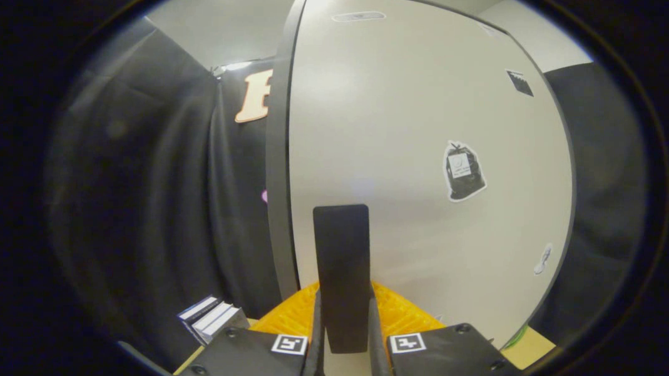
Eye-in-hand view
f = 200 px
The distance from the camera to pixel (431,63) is 14.3 centimeters.
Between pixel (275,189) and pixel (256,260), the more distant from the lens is pixel (256,260).
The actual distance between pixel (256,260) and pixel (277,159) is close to 70.7 centimeters.
